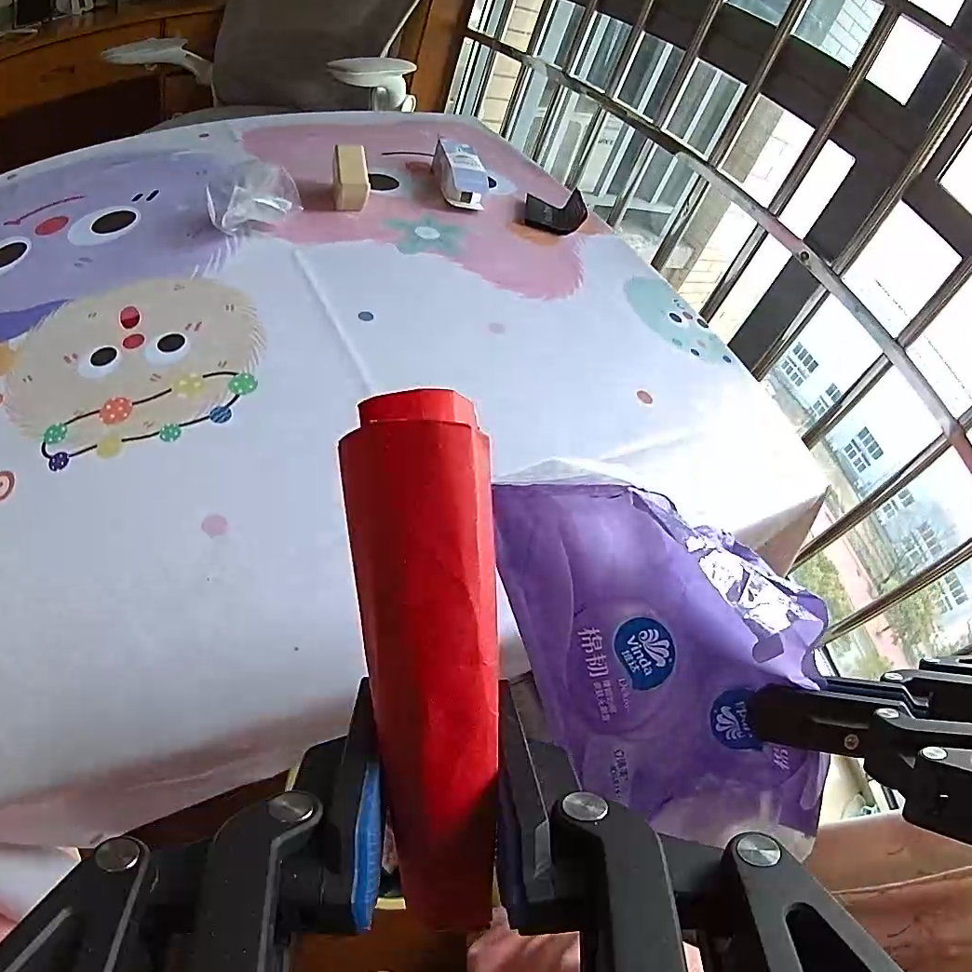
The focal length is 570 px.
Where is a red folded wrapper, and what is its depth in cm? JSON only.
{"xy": [419, 608], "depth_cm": 8.2}
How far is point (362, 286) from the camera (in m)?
0.426
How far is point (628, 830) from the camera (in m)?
0.070
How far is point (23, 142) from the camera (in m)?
1.024
